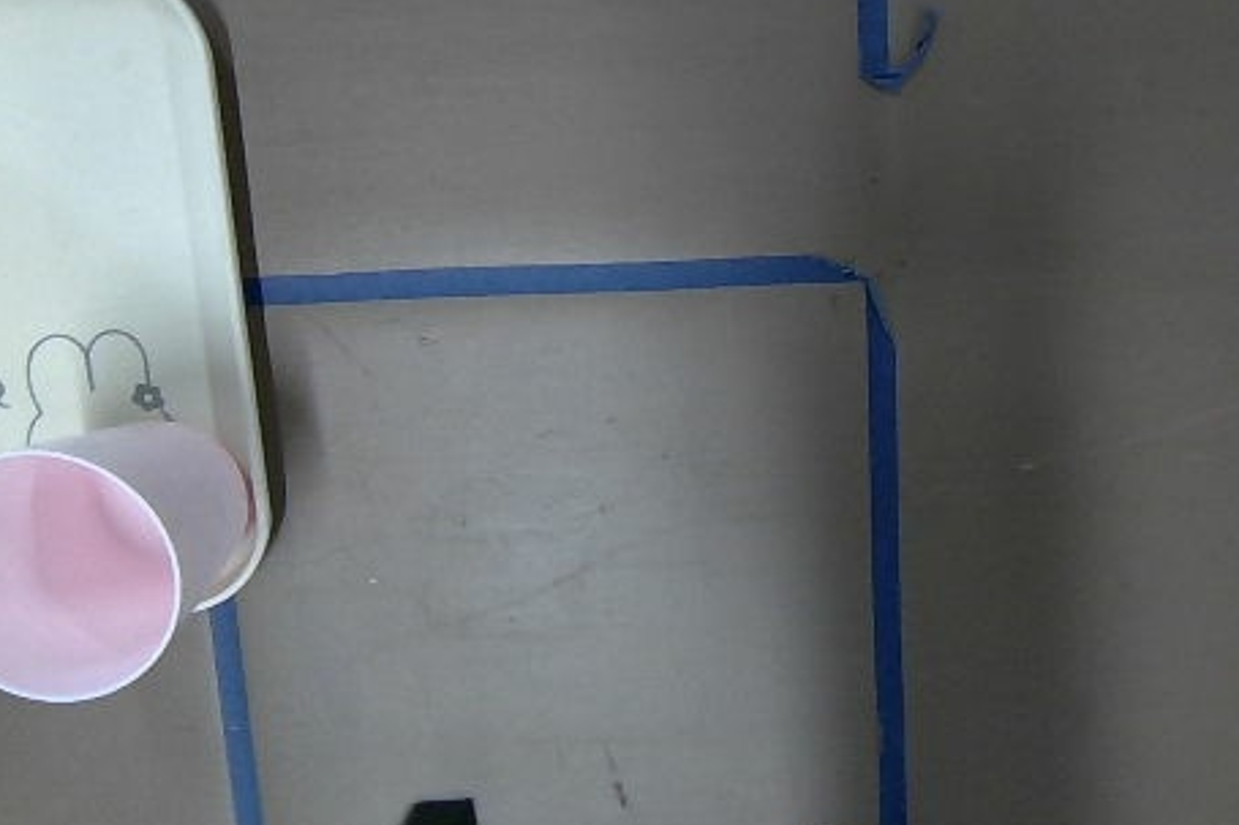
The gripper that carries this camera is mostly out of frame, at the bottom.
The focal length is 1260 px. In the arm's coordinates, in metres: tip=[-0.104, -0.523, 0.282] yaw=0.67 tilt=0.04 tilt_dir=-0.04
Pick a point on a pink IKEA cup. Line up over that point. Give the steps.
Pink IKEA cup: pixel (66, 554)
Spot straight below the gripper: (792, 418)
Gap right in the image ≈ -0.246 m
Gap up in the image ≈ -0.036 m
Image right, in the arm's axes = (cos(yaw), sin(yaw)) = (cos(0.67), sin(0.67)) = (0.784, 0.621)
Image up, in the arm's axes = (-sin(yaw), cos(yaw)) = (-0.621, 0.784)
Move = gap right × image right + gap up × image up = -0.246 × (0.784, 0.621) + (-0.036) × (-0.621, 0.784) = (-0.171, -0.181) m
Target = tip + move = (-0.104, -0.523) + (-0.171, -0.181) = (-0.275, -0.704) m
Length of the move = √((-0.171)² + (-0.181)²) = 0.249 m
Lined up before moving (within 0.02 m)? 0.249 ≥ 0.02, so no
